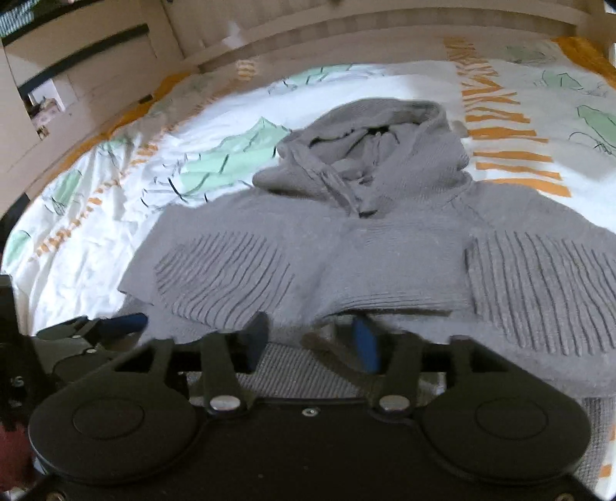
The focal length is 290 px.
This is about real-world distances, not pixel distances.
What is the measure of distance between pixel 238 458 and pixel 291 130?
507 mm

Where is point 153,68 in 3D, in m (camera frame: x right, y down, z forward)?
(-0.761, -0.888, 1.011)

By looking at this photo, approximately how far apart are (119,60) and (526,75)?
1483 mm

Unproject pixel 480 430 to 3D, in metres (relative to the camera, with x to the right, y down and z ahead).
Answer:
(0.034, 0.036, 0.042)

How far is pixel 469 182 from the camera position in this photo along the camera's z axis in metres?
0.22

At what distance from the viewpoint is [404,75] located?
451 millimetres

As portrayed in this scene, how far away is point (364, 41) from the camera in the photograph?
31.31 inches

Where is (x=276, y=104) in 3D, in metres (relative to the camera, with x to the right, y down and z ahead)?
(-0.079, -0.329, 0.571)

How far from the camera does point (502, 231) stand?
17.6 cm

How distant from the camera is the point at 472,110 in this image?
335 millimetres

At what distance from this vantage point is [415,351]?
0.257 feet

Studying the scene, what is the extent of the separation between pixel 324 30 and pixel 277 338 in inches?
45.89

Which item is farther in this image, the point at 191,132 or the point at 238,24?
the point at 238,24

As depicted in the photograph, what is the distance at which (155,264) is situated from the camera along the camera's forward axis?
10.60 inches

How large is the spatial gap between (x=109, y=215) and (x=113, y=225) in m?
0.06

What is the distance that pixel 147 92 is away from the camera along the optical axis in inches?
39.98

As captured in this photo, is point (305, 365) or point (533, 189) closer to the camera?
point (305, 365)

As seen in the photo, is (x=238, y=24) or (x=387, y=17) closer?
(x=387, y=17)

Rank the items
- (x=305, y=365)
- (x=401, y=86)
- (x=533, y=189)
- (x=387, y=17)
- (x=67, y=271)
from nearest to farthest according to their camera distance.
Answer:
1. (x=305, y=365)
2. (x=533, y=189)
3. (x=67, y=271)
4. (x=401, y=86)
5. (x=387, y=17)

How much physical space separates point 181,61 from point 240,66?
44.1 centimetres

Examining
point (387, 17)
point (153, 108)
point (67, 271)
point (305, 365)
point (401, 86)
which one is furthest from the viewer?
point (153, 108)

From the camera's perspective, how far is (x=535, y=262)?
0.14 metres
